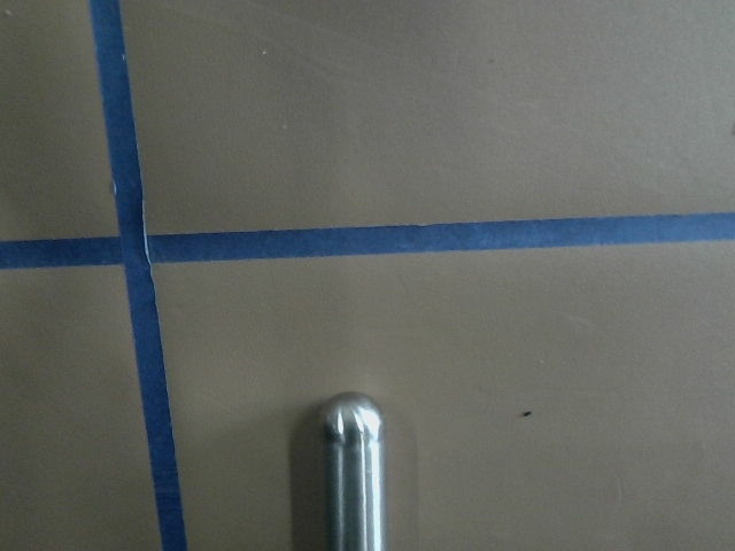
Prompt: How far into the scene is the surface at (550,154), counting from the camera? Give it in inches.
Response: 7.1 inches.

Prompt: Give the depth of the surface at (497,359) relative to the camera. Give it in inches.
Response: Somewhere near 7.6 inches.

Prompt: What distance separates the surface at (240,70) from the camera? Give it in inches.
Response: The surface at (240,70) sits about 6.8 inches away.

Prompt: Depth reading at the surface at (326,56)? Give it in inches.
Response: Close to 6.8 inches.

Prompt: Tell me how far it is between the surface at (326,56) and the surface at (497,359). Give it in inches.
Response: I get 4.7 inches.

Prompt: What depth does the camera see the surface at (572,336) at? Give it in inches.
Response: Close to 7.6 inches.

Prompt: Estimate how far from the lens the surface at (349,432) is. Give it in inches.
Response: Its depth is about 7.2 inches.

